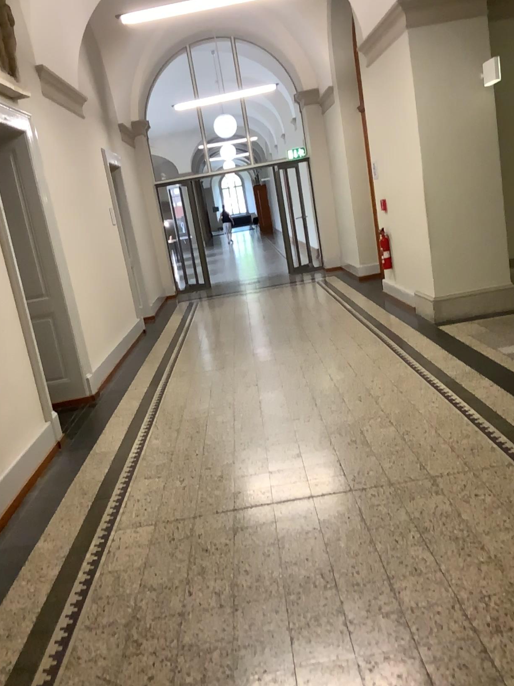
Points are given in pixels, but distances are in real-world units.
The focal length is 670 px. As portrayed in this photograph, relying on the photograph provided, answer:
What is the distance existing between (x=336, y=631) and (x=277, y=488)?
1.26 metres

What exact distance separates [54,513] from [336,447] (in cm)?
164

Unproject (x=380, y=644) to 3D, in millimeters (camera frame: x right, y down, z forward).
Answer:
(407, 993, 2195)

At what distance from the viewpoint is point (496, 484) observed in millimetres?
3152

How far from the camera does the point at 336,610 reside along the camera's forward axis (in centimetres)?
241

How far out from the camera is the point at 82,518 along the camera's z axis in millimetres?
3487

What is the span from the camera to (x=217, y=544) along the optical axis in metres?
3.02

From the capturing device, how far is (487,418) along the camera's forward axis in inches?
157

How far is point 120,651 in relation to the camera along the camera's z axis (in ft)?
7.82

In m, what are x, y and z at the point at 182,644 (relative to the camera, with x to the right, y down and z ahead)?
(-0.26, 1.07, 2.36)

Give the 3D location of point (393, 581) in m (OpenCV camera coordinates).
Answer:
(0.52, 0.91, 2.53)

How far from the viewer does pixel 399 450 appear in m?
3.74

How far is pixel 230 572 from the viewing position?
9.09 ft

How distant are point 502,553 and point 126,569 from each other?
1.58m

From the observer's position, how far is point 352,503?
3210 mm
